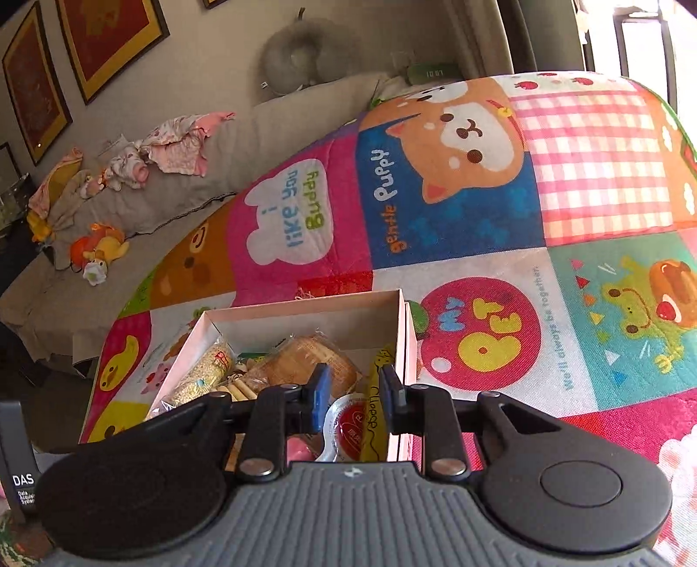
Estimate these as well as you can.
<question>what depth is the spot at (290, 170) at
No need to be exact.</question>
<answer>41 cm</answer>
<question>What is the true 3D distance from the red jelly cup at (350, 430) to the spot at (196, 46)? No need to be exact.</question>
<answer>145 cm</answer>
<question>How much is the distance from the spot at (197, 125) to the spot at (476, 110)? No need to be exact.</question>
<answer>99 cm</answer>
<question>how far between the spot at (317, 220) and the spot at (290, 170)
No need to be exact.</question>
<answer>9 cm</answer>
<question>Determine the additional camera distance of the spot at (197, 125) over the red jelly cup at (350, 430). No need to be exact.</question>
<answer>73 cm</answer>
